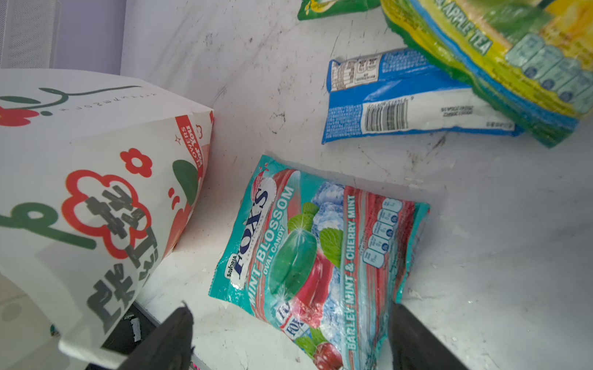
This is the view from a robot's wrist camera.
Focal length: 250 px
Along the viewing direction, how far away is the point at (153, 205)?
That's 19.3 centimetres.
Along the viewing direction, how far away is the point at (52, 188)?
That's 13.7 centimetres.
Along the viewing direction, how far away is the point at (429, 199)?
That's 16.2 centimetres.
Along the viewing direction, how far away is the point at (489, 37)?
That's 11.4 centimetres.
Along the viewing direction, how far away is the point at (577, 236)?
That's 12.3 centimetres.
